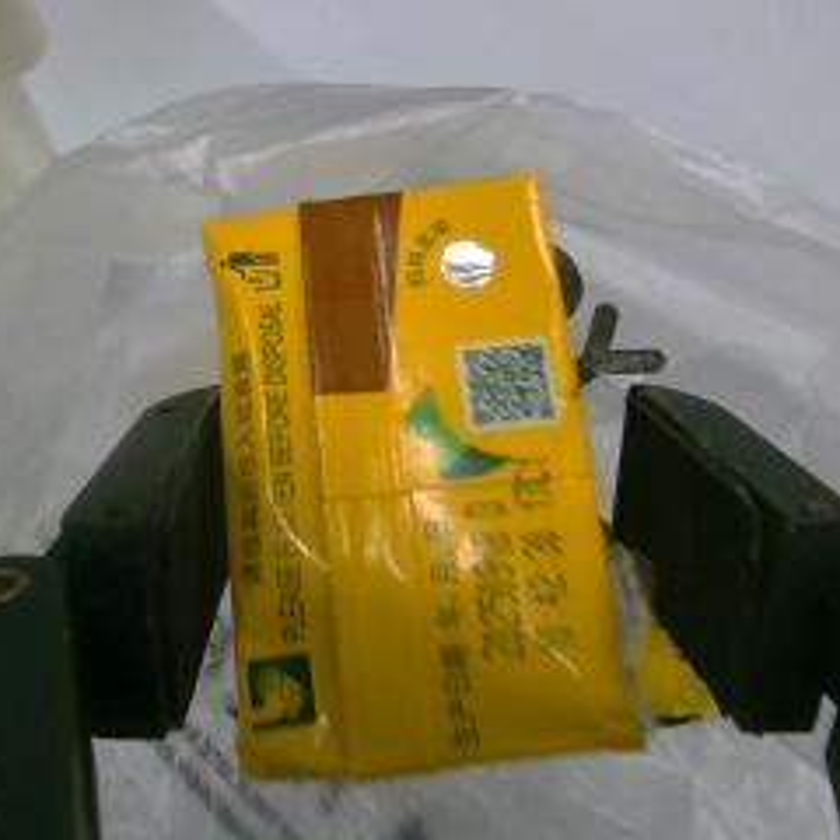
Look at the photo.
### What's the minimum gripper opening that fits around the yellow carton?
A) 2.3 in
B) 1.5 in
B

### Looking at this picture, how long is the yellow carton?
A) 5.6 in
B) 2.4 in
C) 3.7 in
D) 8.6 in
B

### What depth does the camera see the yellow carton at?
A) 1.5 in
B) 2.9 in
B

